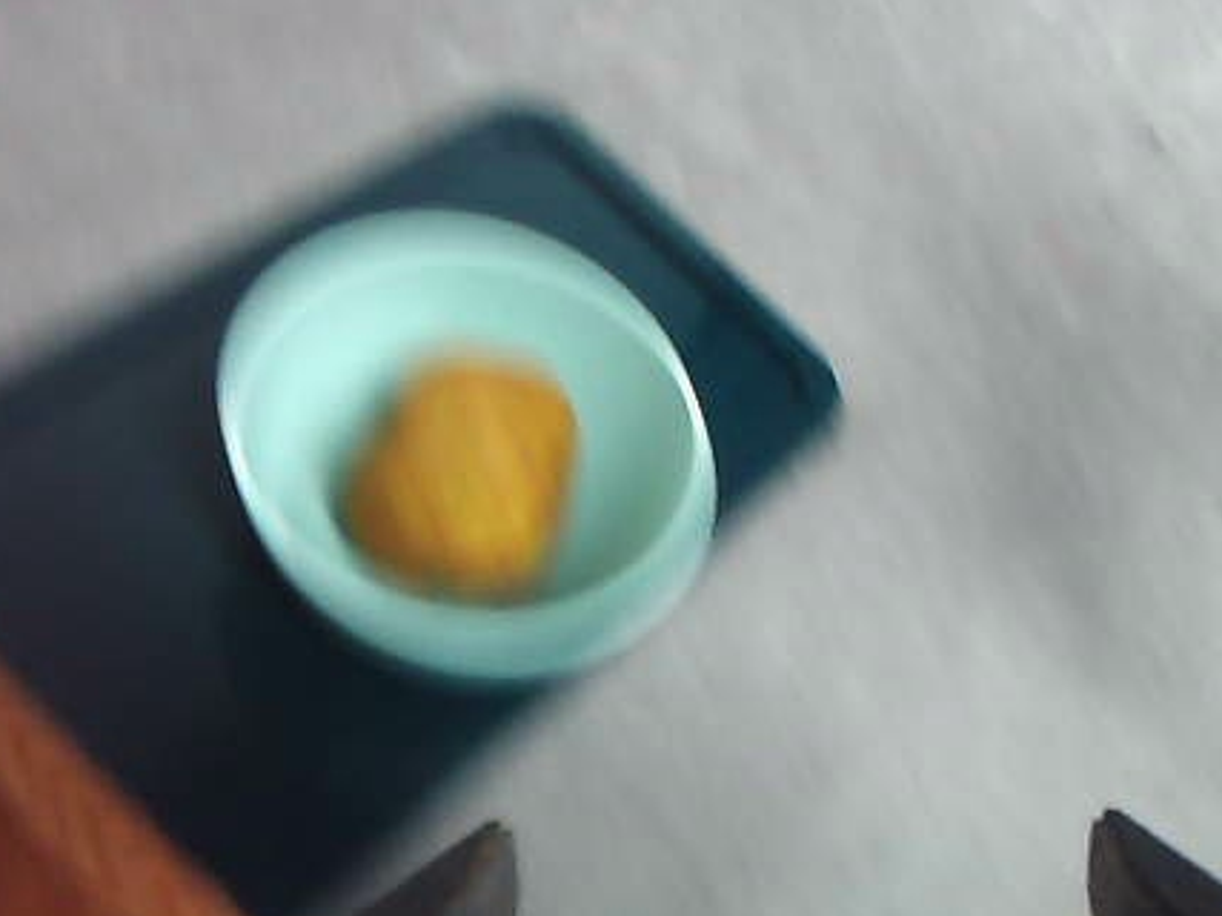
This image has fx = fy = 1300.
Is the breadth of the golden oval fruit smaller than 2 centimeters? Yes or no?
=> no
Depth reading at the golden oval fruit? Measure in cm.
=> ~34.6 centimeters
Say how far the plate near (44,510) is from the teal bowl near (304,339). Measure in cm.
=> ~7.9 centimeters
